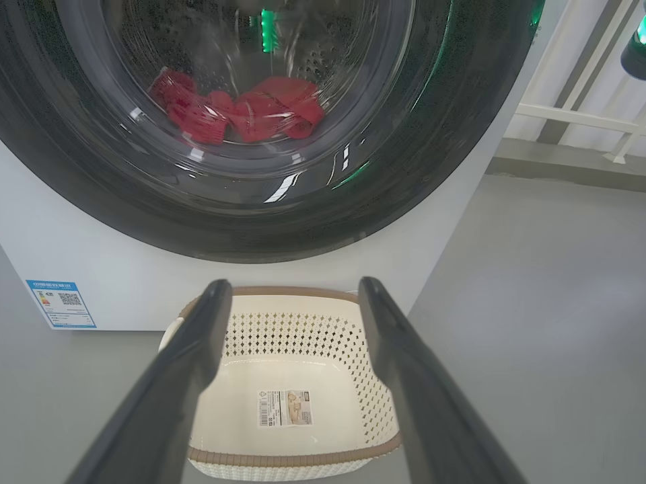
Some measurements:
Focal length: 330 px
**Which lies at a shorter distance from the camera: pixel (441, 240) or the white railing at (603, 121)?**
pixel (441, 240)

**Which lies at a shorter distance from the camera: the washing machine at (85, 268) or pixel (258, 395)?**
the washing machine at (85, 268)

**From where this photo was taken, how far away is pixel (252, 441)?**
44.0 centimetres

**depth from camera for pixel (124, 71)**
33.6 centimetres

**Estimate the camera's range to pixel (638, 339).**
73.1 centimetres

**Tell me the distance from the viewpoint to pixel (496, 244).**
92.3 centimetres

